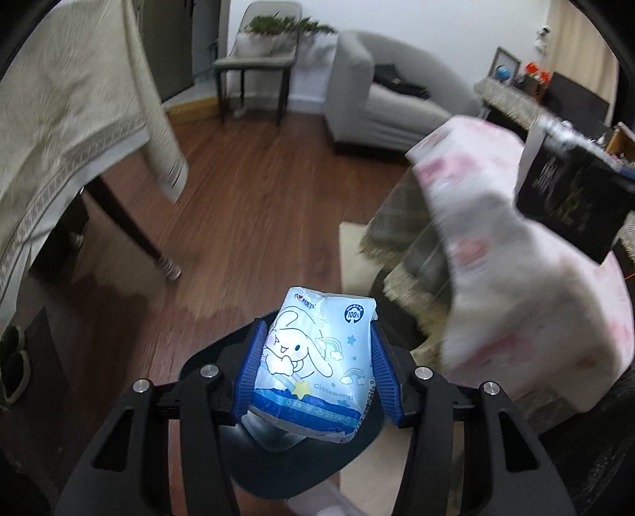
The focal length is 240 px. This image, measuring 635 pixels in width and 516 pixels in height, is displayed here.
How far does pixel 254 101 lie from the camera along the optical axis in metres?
1.373

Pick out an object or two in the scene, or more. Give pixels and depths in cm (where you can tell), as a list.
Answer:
- pink-patterned round table (535, 278)
- light blue tissue pack (318, 357): 10.5 cm
- dark bin (301, 456)

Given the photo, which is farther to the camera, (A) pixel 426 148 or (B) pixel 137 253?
(B) pixel 137 253

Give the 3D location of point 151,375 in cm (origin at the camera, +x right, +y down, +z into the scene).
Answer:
(-41.1, 28.2, 46.0)

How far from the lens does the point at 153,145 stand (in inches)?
12.12

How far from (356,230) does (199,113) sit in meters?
1.302

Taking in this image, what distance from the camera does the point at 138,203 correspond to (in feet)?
2.555

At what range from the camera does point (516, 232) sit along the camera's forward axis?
0.144 meters

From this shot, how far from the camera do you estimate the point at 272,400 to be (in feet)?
0.283

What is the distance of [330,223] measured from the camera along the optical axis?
2.740 ft

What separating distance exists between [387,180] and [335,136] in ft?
1.039

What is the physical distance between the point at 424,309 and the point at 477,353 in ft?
0.315

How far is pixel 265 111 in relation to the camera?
1.395m

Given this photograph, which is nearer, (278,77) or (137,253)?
(137,253)

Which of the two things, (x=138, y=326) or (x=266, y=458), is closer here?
(x=266, y=458)

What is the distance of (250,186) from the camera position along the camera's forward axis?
0.896 meters

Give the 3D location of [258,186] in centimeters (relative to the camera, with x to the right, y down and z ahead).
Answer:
(-22.3, -29.8, 90.3)

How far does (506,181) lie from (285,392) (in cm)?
24.6
